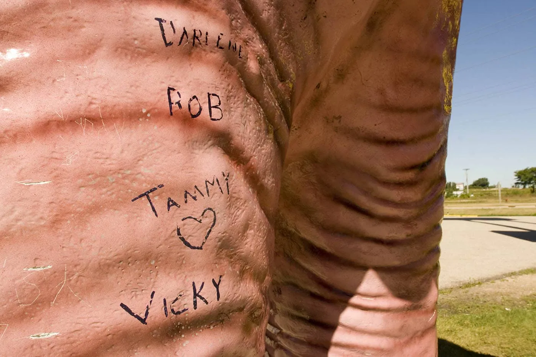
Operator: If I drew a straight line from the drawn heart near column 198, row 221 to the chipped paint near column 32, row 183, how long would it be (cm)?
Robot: 25.2
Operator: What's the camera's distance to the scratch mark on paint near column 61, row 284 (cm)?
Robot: 87.4
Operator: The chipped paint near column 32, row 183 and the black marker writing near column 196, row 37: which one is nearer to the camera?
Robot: chipped paint
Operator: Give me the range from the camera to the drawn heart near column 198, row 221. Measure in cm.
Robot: 98.0
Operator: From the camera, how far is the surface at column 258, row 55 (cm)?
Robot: 112.9
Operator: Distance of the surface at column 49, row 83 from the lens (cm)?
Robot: 89.2
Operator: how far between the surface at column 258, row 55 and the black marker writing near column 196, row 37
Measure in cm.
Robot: 16.1
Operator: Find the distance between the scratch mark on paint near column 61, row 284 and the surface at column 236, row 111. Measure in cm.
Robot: 39.6
